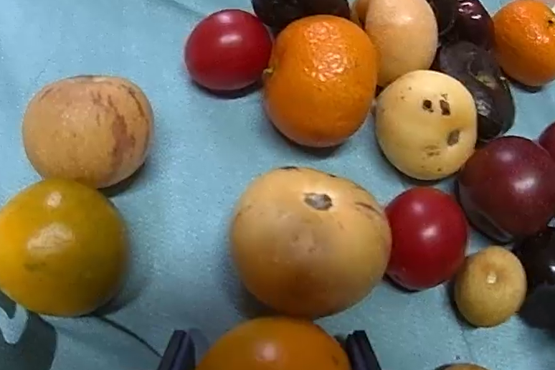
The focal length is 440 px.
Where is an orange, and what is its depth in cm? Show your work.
Pixel: (321, 79)
Edges: (269, 65), (373, 96)
Span in pixels = sqrt((373 - 269)^2 + (96 - 65)^2) = 109 px
Real span ≈ 3.4 cm
Depth = focal length * real span / span in pixels = 440 * 3.4 / 109 = 13.7 cm
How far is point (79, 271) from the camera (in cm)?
10.4
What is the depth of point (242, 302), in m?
0.131
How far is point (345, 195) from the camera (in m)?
0.113
